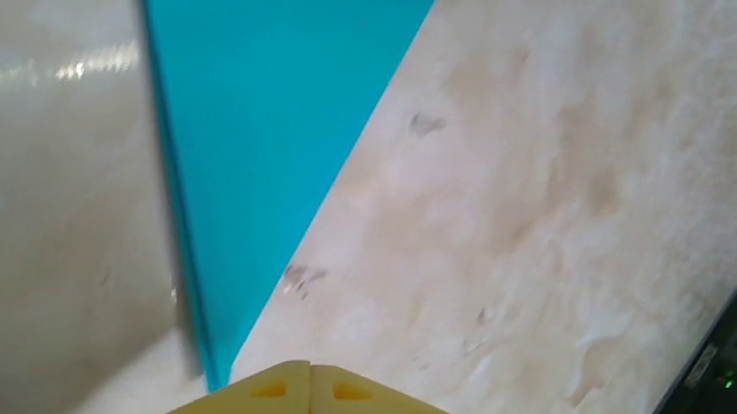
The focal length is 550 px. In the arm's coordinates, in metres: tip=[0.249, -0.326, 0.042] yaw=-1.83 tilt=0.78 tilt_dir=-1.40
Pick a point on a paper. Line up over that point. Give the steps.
Paper: at (268, 89)
Where the gripper would land: (221, 338)
Error right in the picture ≈ 0.012 m
Error up in the picture ≈ 0.051 m
Picture right, in the arm's axes = (cos(yaw), sin(yaw)) = (cos(-1.83), sin(-1.83)) = (-0.256, -0.967)
Picture up, in the arm's axes = (-sin(yaw), cos(yaw)) = (0.967, -0.256)
Move = error right · picture right + error up · picture up = 0.012 · (-0.256, -0.967) + 0.051 · (0.967, -0.256) = (0.046, -0.025) m
New position = tip + move = (0.249, -0.326) + (0.046, -0.025) = (0.295, -0.351) m
Distance to move = √(0.046² + (-0.025)²) = 0.052 m
Lined up before the move (within 0.02 m)? 0.052 ≥ 0.02, so no
